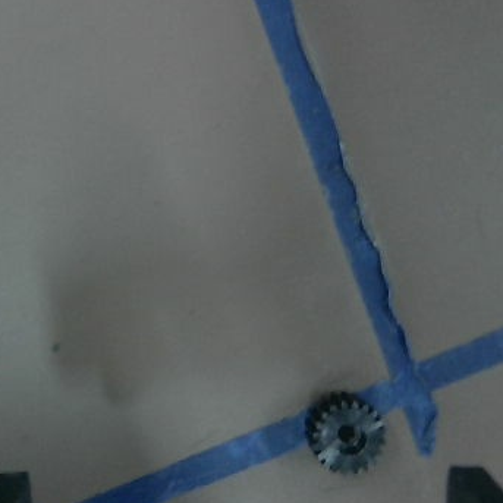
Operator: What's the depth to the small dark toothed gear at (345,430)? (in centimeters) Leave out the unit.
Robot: 19.9
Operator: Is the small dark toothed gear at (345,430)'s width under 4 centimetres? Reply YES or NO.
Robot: YES
